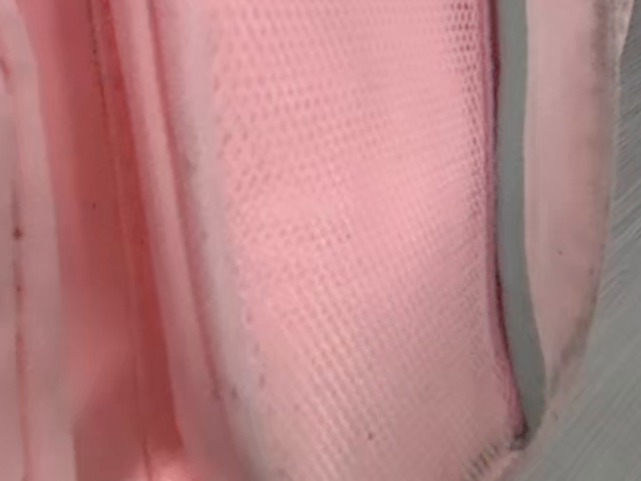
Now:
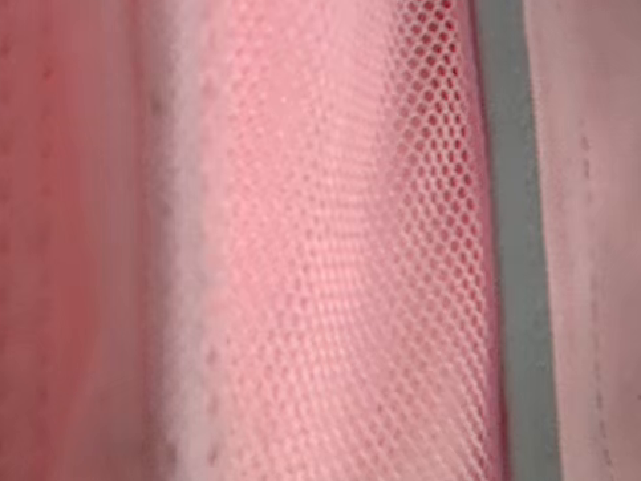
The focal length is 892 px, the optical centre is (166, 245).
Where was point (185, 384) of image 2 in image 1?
moved
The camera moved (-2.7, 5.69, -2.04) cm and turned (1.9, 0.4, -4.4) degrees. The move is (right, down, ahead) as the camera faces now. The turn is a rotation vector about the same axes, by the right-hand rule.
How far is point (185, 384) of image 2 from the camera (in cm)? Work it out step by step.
In image 1: it moved, so can't triangulate
Depth by eye ~ 7.7 cm
